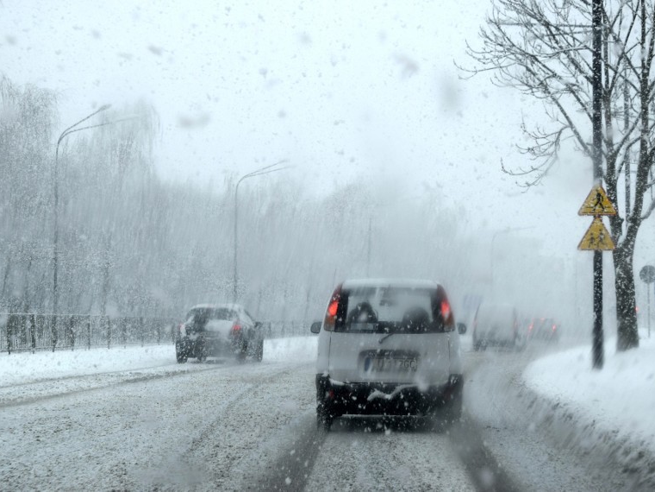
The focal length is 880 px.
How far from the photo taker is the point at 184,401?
39.3 ft

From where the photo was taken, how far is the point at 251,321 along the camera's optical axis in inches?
979

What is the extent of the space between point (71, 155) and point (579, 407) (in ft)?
148

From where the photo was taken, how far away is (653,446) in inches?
294

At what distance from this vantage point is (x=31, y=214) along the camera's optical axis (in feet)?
152

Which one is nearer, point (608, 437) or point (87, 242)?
point (608, 437)

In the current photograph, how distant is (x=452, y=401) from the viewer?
922 centimetres

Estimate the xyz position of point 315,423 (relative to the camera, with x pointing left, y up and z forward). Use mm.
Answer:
(130, -1988, 9908)

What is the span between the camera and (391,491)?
6.17 m

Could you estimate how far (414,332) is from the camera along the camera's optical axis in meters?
9.13

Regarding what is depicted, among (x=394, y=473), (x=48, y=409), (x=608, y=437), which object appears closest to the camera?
(x=394, y=473)

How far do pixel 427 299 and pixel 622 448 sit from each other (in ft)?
8.29

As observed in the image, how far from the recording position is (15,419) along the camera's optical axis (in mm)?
9781

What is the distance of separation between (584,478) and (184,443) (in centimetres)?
362

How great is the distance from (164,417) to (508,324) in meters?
22.8

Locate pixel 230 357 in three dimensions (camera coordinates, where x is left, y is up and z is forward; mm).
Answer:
(2528, -2911, 23039)

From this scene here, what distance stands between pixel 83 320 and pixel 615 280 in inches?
696

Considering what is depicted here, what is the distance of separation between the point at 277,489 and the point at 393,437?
3.13m

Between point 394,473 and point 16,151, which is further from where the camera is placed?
point 16,151

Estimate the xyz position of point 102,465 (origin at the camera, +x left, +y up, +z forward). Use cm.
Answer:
(178, -174, 702)

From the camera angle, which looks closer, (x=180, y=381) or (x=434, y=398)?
(x=434, y=398)

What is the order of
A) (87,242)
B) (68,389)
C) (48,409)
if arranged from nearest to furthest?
(48,409)
(68,389)
(87,242)

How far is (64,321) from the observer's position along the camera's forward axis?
1094 inches
